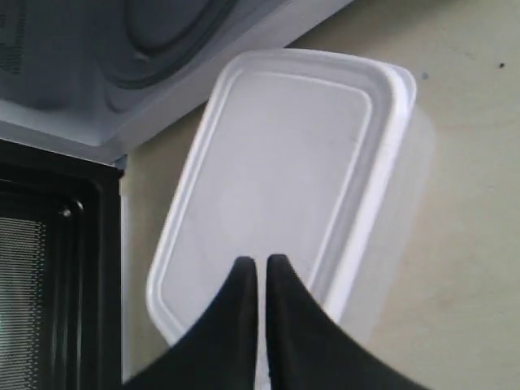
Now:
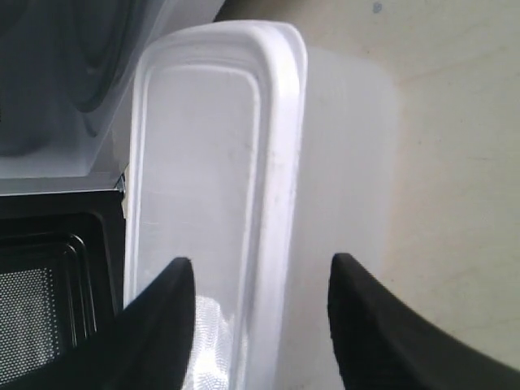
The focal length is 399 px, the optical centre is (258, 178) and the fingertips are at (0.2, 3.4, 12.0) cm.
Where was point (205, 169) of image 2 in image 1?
[297, 152]
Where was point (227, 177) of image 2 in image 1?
[325, 158]
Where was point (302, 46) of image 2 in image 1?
[413, 83]
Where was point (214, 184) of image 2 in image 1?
[308, 162]
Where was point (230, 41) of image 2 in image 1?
[347, 67]
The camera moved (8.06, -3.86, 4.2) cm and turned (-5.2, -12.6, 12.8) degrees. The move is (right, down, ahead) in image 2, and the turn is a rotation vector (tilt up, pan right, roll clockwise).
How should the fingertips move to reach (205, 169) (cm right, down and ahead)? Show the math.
In image 1: (297, 152)
Lens distortion: small
With the camera's turn undone = (297, 152) rotated by (5.2, 12.6, -12.8) degrees = (378, 95)
Disparity in x = 378 − 205 = 173 px
Pixels from centre = 378 − 258 = 120 px
Depth = (focal length × move right − pixels from centre × move ahead) / disparity = (399 × 8.06 − 120 × 4.2) / 173 = (3215.94 − 504) / 173 = 2711.94 / 173 = 15.7 cm
Right of the camera = (x − centre x) × depth / focal length = (205 − 258) × 15.7 / 399 = -2.1 cm
Down from the camera = (y − centre y) × depth / focal length = (169 − 178) × 15.7 / 399 = -0.4 cm
From the fingertips = (right, down, depth) − fingertips = (-2.1, -0.4, 15.7) − (0.2, 3.4, 12.0) = (-2.3, -3.8, 3.7) cm
Between the fingers? no
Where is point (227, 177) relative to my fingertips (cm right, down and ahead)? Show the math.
In image 1: (325, 158)
Lens distortion: small
With the camera's turn undone = (325, 158) rotated by (5.2, 12.6, -12.8) degrees = (410, 93)
Disparity in x = 410 − 227 = 183 px
Pixels from centre = 410 − 258 = 152 px
Depth = (focal length × move right − pixels from centre × move ahead) / disparity = (399 × 8.06 − 152 × 4.2) / 183 = (3215.94 − 638.4) / 183 = 2577.54 / 183 = 14.1 cm
Right of the camera = (x − centre x) × depth / focal length = (227 − 258) × 14.1 / 399 = -1.1 cm
Down from the camera = (y − centre y) × depth / focal length = (177 − 178) × 14.1 / 399 = 0.0 cm
From the fingertips = (right, down, depth) − fingertips = (-1.1, 0.0, 14.1) − (0.2, 3.4, 12.0) = (-1.3, -3.4, 2.1) cm
Between the fingers? no
